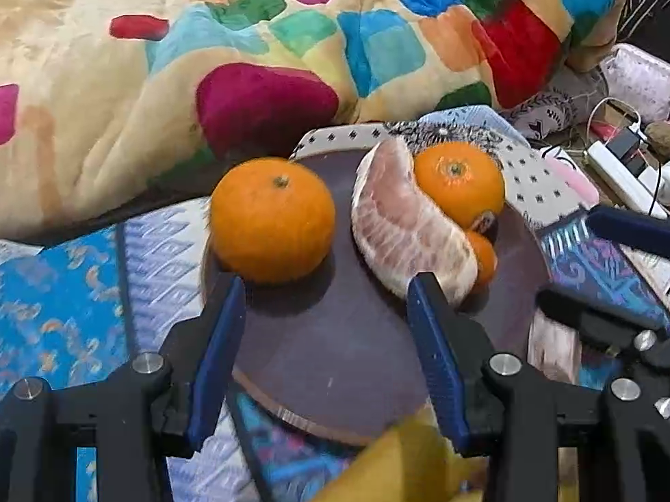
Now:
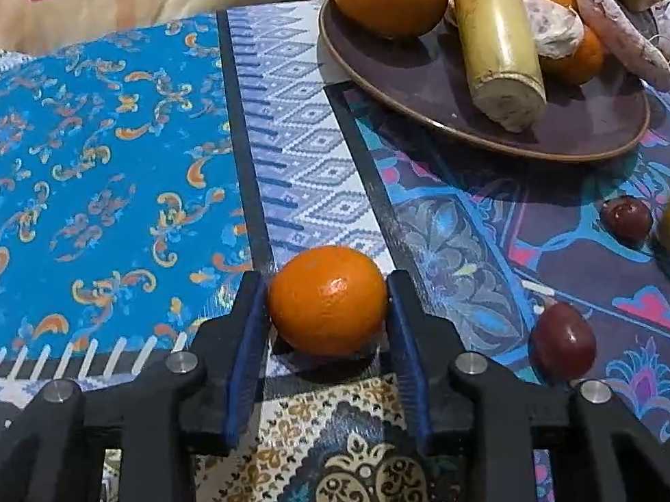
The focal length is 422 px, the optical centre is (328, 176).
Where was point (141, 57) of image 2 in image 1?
[51, 300]
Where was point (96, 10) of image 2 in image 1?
[20, 175]
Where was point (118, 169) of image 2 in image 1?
hidden
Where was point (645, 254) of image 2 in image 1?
hidden
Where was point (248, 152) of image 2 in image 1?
hidden
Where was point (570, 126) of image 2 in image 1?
hidden
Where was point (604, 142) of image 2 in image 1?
hidden
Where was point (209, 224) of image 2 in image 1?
hidden
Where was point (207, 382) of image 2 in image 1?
on the gripper
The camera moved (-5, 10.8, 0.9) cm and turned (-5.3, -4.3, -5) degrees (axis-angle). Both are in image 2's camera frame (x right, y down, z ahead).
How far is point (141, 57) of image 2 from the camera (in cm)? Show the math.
Same point in image 1: (51, 300)
Lens distortion: too large to triangulate
Depth by eye: about 21.4 cm
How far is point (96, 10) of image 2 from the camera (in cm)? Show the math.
Same point in image 1: (20, 175)
Lens distortion: too large to triangulate
Depth by eye: about 36.4 cm
